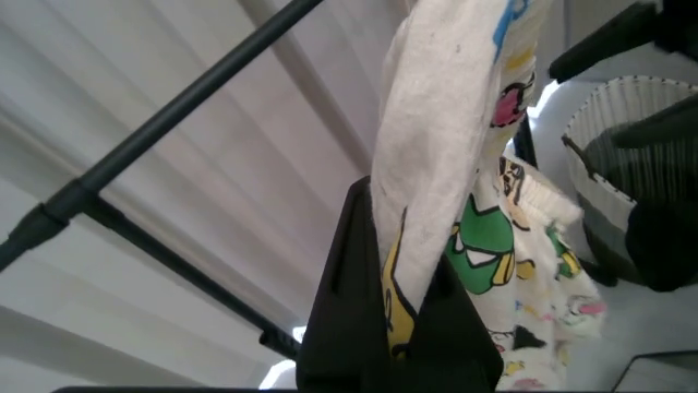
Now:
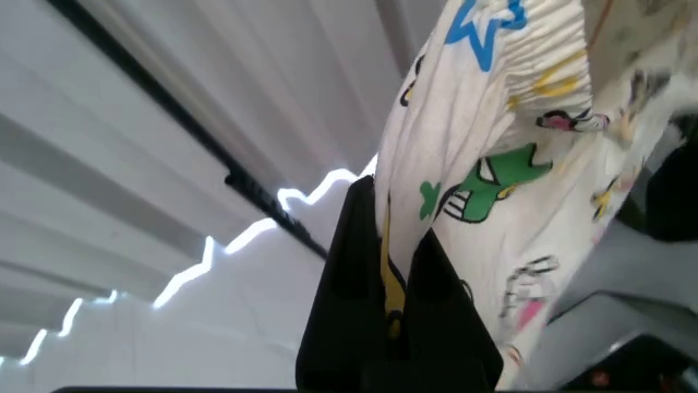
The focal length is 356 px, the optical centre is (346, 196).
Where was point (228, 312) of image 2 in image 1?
out of view
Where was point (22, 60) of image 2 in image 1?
[64, 281]
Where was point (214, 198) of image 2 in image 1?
[240, 361]
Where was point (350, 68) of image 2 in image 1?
[340, 208]
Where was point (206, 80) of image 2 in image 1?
[220, 252]
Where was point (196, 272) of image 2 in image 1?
out of view
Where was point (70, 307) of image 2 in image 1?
out of view
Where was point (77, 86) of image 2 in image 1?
[110, 290]
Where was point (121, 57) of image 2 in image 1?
[177, 264]
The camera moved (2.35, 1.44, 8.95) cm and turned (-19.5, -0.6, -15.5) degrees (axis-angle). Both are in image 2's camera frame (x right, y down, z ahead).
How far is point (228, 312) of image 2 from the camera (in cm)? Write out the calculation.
In image 1: out of view, so can't triangulate
Depth ≈ 121.4 cm
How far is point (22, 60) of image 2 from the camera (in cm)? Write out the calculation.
In image 1: (64, 281)
Lens distortion: small
With the camera's turn undone = (64, 281) rotated by (19.5, 0.6, 15.5) degrees = (70, 81)
Parallax in x = 70 − 22 = 48 px
Pixels from centre = 70 − 346 = -276 px
Depth = (focal length × move right − pixels from centre × move ahead) ÷ parallax = (356 × 2.35 − (-276) × 8.95) ÷ 48 = (836.6 − (-2470.2)) ÷ 48 = 3306.8 ÷ 48 = 68.9 cm
